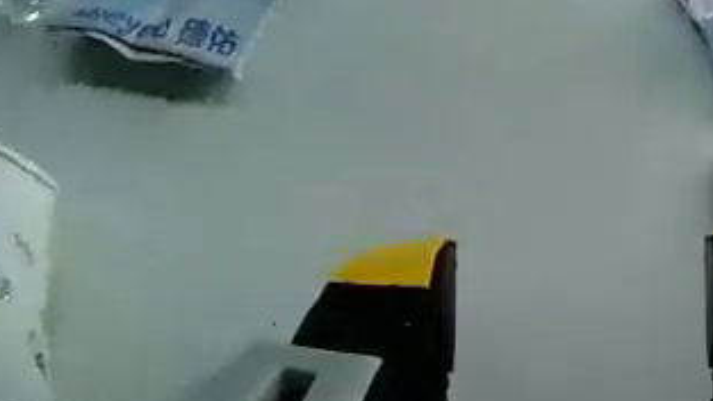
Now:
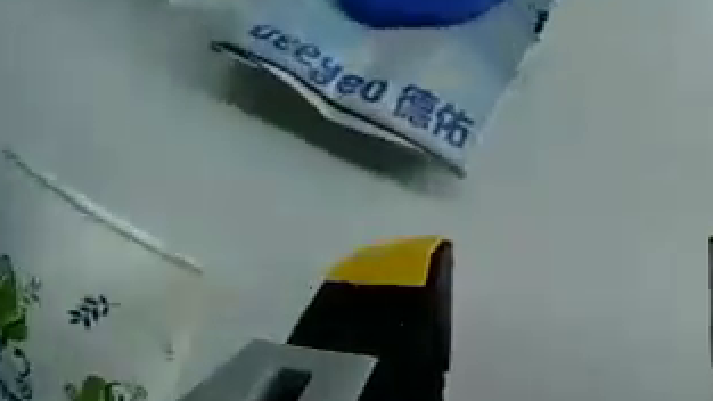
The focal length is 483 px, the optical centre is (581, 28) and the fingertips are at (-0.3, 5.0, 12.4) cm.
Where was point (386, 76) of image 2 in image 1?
[171, 17]
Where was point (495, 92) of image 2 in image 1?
[258, 11]
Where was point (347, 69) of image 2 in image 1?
[144, 22]
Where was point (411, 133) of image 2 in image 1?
[189, 53]
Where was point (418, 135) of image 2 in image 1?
[194, 53]
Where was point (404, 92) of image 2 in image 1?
[185, 25]
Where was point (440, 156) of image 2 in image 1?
[212, 65]
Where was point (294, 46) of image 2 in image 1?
[104, 14]
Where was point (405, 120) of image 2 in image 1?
[185, 45]
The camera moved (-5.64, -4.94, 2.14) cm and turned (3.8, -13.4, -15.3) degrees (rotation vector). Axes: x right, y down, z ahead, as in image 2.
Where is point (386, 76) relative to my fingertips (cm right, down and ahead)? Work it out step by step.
Same point in image 1: (171, 17)
Lens distortion: too large to triangulate
Estimated depth: about 16.2 cm
Right of the camera: about -7.0 cm
Down from the camera: about 1.7 cm
Offset = (right, down, depth) - fingertips = (-7.0, 1.7, 16.2) - (-0.3, 5.0, 12.4) = (-6.7, -3.3, 3.8) cm
Between the fingers? no
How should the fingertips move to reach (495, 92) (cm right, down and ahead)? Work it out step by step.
Same point in image 1: (258, 11)
Lens distortion: too large to triangulate
Estimated depth: about 18.1 cm
Right of the camera = (x - centre x) * depth / focal length = (495 - 581) * 18.1 / 483 = -3.2 cm
Down from the camera = (y - centre y) * depth / focal length = (92 - 28) * 18.1 / 483 = 2.4 cm
Offset = (right, down, depth) - fingertips = (-3.2, 2.4, 18.1) - (-0.3, 5.0, 12.4) = (-2.9, -2.6, 5.7) cm
Between the fingers? no
